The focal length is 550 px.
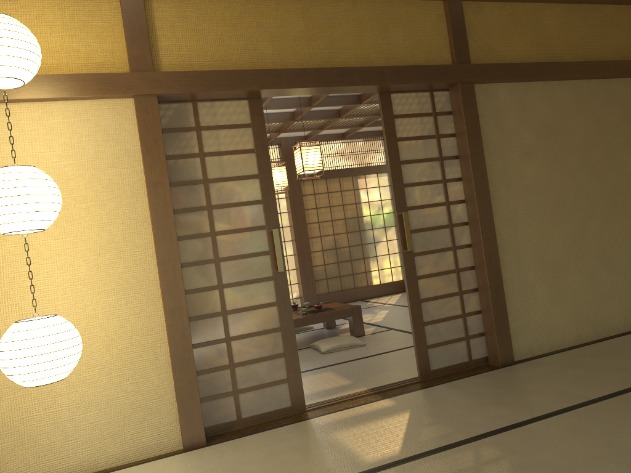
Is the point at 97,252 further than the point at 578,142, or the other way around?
the point at 578,142

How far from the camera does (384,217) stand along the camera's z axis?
32.9ft

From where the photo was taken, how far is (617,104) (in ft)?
16.0

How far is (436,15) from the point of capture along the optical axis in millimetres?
4267

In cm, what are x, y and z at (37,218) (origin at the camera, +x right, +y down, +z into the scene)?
(-128, -8, 250)

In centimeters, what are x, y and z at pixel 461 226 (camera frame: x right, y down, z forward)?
(117, -8, 439)

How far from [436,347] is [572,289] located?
1.33 m

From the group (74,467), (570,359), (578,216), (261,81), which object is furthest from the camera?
(578,216)

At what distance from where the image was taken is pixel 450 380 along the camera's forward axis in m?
4.03

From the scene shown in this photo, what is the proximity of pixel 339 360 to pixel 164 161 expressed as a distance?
106 inches

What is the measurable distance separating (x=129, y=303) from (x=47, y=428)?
0.84 meters

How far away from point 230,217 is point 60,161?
1101mm

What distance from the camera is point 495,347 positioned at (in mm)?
4256

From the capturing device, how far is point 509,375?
394cm

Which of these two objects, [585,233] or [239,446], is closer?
[239,446]

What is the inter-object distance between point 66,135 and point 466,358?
3298 millimetres

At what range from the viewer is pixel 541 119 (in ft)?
15.0

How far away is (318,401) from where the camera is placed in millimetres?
3974

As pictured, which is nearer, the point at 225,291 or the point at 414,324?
the point at 225,291

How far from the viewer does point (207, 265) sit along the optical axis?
3.67 m

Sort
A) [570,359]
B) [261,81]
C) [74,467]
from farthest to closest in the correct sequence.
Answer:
1. [570,359]
2. [261,81]
3. [74,467]

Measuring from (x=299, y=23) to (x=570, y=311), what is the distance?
10.4ft

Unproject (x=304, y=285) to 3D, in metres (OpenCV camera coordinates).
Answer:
(-0.18, 0.83, 9.31)
